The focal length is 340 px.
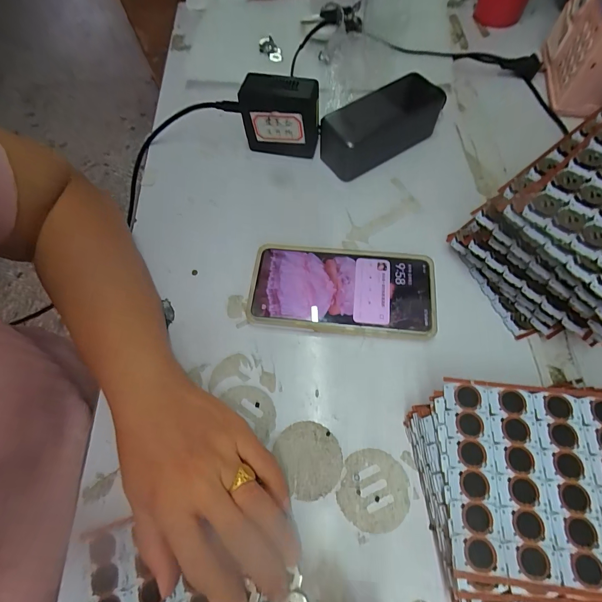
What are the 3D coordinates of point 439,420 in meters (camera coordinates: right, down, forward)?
(0.097, 0.083, 0.234)

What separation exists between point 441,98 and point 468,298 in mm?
232

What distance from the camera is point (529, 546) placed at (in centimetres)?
20.1

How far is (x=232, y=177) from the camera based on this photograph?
16.48 inches

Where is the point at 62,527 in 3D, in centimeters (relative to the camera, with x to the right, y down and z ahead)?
(-19.4, 18.5, 27.4)

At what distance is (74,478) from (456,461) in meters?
0.303

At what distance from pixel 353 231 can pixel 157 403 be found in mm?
237

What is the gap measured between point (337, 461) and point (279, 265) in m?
0.175

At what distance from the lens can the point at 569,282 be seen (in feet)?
0.777

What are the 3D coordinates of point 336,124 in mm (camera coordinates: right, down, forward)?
(36, -179, 342)

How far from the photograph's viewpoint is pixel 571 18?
0.400 metres

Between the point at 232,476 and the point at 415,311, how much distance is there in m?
0.194

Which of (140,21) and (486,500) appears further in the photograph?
(140,21)

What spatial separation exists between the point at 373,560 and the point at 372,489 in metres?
0.044

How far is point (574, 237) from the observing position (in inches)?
8.92

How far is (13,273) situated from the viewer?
0.459 metres

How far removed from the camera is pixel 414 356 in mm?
292

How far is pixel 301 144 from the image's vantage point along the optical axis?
372 millimetres

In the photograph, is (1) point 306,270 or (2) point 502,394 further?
(1) point 306,270

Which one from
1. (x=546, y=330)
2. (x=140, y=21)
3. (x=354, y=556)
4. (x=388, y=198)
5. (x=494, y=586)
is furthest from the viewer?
(x=140, y=21)

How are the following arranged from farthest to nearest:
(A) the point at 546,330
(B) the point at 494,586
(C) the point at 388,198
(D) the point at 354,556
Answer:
1. (C) the point at 388,198
2. (A) the point at 546,330
3. (D) the point at 354,556
4. (B) the point at 494,586

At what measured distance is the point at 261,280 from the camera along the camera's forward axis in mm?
314

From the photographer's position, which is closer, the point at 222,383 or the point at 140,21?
the point at 222,383
